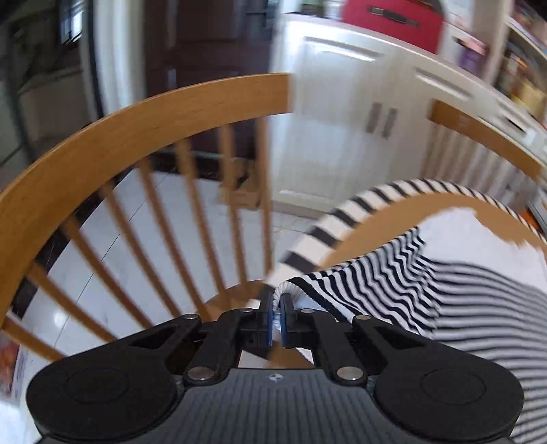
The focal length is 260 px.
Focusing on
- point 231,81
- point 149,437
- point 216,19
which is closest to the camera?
point 149,437

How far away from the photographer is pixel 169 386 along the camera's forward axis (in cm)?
5.1

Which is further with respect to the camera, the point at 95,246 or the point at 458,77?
the point at 95,246

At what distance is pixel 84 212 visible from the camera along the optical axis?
1.37m

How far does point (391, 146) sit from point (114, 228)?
1.54m

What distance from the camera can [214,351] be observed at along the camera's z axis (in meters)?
0.07

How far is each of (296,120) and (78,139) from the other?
3.126 ft

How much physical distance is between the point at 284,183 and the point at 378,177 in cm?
46.5

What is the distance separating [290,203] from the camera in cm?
131.1

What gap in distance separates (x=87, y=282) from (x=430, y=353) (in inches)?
53.90

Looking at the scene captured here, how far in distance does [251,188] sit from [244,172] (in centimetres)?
15.1

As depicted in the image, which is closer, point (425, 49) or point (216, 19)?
point (425, 49)

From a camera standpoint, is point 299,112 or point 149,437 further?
point 299,112

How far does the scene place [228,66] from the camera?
1.15 metres

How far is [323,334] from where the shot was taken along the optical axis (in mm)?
83

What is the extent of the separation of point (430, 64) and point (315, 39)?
472 mm

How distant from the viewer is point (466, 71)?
673 millimetres

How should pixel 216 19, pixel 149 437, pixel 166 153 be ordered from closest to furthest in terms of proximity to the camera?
pixel 149 437 < pixel 216 19 < pixel 166 153

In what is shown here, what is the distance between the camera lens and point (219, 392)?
5.2cm

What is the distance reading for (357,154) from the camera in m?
1.07

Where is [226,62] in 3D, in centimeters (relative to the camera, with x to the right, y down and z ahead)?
(-26.3, -93.4, 113.1)

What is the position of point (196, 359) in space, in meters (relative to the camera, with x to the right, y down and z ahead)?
(-0.023, 0.035, 0.065)

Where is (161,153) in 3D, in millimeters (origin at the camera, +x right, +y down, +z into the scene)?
(-834, -607, 1672)
